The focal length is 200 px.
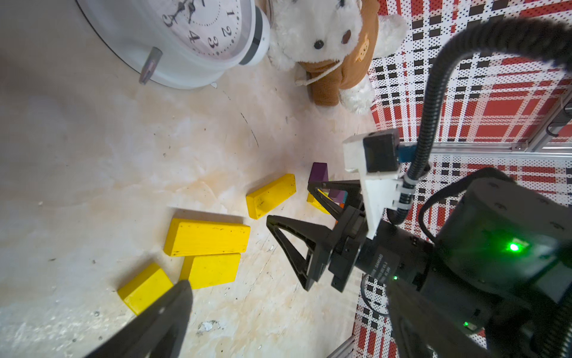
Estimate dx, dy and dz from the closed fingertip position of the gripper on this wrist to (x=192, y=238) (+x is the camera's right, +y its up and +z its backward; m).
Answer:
(-0.091, -0.003, -0.094)

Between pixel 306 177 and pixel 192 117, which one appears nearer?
pixel 192 117

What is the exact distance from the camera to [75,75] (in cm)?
12.8

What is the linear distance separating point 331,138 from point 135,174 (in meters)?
0.36

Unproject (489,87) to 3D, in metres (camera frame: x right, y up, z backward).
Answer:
(0.532, 0.222, -0.532)

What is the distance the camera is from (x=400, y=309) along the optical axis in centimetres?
8.3

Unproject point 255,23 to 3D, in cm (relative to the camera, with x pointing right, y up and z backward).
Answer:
(-2.9, 12.4, -17.3)

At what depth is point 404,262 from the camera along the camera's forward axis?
188 mm

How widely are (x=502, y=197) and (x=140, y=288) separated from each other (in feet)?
0.90

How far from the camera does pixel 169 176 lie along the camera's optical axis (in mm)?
179

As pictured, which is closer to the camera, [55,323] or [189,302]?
[189,302]

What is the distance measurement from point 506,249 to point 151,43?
25.7 cm

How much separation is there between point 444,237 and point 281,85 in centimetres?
25.1

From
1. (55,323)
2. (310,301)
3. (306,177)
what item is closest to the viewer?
(55,323)

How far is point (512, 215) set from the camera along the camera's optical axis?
0.13 metres

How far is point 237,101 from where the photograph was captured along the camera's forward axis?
0.23 meters

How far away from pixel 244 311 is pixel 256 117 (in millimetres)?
241

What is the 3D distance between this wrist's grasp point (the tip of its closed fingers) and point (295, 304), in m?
0.33

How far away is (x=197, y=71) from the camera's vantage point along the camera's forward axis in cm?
15.2

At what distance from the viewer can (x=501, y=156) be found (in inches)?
27.73

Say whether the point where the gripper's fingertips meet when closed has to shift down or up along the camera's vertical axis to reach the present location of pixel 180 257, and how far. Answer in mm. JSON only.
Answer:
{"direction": "down", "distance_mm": 22}

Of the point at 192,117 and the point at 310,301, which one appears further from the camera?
the point at 310,301

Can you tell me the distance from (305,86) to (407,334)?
0.33 m

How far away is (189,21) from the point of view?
140 millimetres

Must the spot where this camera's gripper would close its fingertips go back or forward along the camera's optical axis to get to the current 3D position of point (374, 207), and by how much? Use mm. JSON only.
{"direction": "forward", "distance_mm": 97}

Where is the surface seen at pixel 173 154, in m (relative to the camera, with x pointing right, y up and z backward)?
(-0.104, 0.019, -0.180)

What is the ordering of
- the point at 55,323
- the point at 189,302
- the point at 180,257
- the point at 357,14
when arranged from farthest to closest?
the point at 357,14
the point at 180,257
the point at 55,323
the point at 189,302
